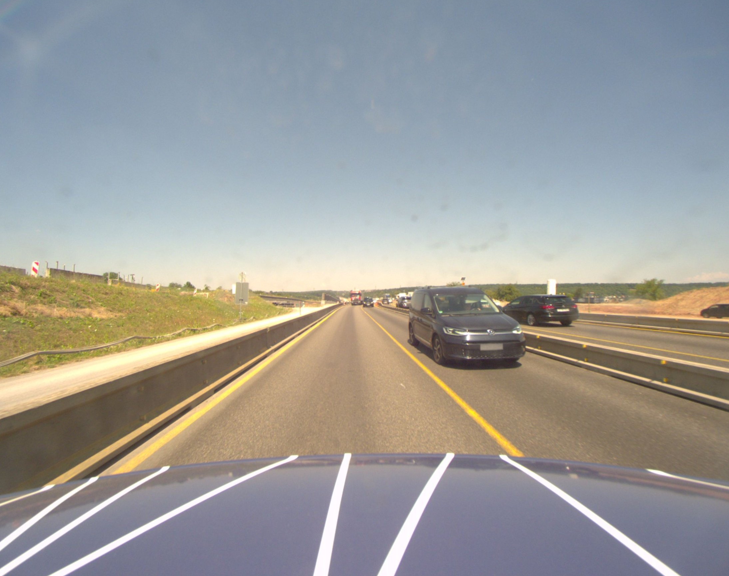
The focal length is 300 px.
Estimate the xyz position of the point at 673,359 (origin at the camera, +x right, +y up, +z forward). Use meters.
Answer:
(7.17, -1.69, 7.42)

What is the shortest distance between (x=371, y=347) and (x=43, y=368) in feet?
31.3

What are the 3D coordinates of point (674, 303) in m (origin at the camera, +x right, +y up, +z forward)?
(52.74, -2.82, 54.96)

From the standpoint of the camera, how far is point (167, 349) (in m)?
10.9

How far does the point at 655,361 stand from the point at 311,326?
1369 cm

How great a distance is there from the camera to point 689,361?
7306mm

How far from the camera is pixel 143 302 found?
2181 cm

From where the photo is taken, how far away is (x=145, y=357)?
9448mm

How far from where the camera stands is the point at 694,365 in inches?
271

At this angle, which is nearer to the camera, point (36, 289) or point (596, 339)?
point (596, 339)

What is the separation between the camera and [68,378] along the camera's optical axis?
269 inches

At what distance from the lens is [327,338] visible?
1269 centimetres

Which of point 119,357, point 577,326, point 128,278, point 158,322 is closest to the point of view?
point 119,357

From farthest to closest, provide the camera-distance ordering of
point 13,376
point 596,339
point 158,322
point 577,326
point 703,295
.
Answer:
point 703,295 > point 158,322 > point 577,326 > point 596,339 > point 13,376

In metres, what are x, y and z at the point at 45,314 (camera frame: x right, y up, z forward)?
(-14.65, -1.22, 13.03)

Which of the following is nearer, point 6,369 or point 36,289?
point 6,369

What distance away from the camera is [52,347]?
10.8 m

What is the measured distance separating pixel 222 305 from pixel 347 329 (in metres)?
24.1

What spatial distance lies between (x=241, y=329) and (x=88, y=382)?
11893mm

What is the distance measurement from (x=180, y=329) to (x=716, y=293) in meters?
74.8

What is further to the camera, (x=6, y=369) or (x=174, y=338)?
(x=174, y=338)

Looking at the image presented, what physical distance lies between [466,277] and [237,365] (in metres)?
32.2

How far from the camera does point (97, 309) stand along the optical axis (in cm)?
1675
